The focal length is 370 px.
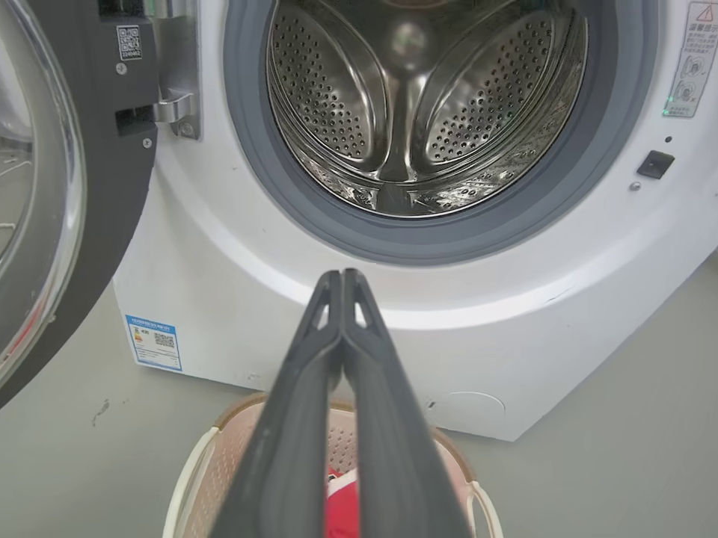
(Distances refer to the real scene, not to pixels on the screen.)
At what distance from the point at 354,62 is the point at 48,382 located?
705 mm

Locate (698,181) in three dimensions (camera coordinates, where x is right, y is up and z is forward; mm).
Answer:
(291, 75, 312)

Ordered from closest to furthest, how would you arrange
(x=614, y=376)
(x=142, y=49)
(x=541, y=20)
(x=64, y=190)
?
(x=64, y=190)
(x=142, y=49)
(x=541, y=20)
(x=614, y=376)

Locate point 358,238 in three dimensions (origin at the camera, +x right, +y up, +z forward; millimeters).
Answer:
(-1, 32, 399)

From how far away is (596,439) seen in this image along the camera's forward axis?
0.67 metres

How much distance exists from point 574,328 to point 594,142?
0.21 meters

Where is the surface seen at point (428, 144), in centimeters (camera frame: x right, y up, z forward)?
(13.3, 24.1, 71.5)

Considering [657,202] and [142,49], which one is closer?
[142,49]

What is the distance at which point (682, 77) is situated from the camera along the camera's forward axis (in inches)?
10.88

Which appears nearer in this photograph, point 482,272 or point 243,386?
point 482,272

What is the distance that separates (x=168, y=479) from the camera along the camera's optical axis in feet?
1.57

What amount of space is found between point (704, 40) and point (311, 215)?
348 mm

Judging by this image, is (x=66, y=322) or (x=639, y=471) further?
(x=639, y=471)

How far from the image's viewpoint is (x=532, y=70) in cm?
63.0

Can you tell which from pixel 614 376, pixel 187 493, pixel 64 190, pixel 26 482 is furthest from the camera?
pixel 614 376

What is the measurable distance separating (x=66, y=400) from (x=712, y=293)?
1661 mm

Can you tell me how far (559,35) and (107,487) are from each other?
3.081ft

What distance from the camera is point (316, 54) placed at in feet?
2.09

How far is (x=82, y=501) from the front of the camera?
0.44 m

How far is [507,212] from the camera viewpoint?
15.24 inches

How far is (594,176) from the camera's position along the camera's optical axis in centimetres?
33.2

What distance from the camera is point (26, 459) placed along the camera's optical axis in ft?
1.50

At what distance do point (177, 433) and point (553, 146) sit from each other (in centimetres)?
59.9
